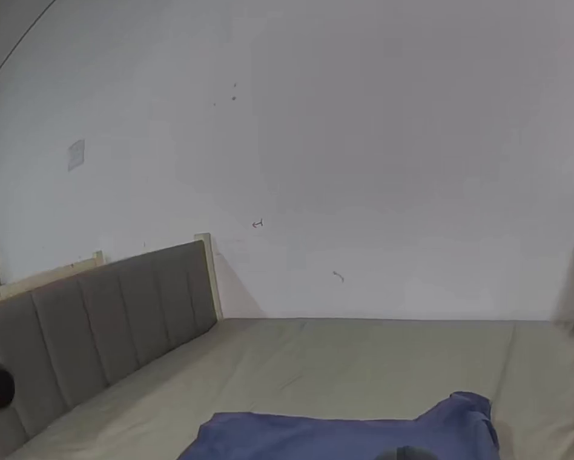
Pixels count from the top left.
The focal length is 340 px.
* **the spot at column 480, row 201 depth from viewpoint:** 1035 millimeters
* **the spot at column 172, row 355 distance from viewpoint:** 1154 millimeters
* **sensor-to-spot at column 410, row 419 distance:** 558 millimeters
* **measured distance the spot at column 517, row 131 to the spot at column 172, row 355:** 1415 millimeters
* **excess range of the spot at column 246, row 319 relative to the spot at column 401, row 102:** 321 millimeters
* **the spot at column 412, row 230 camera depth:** 1150 millimeters
